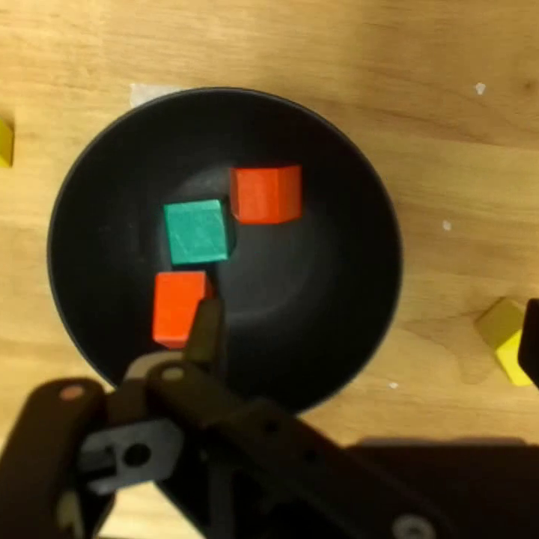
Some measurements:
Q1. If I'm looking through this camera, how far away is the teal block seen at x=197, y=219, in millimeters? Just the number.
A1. 293

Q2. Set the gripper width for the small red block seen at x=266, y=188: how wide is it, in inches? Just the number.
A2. 1.4

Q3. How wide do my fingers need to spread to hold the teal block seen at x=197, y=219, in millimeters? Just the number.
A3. 34

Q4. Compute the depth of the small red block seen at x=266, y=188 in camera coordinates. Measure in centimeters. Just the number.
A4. 27.6

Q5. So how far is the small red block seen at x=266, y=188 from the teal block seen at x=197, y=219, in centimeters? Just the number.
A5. 4.4

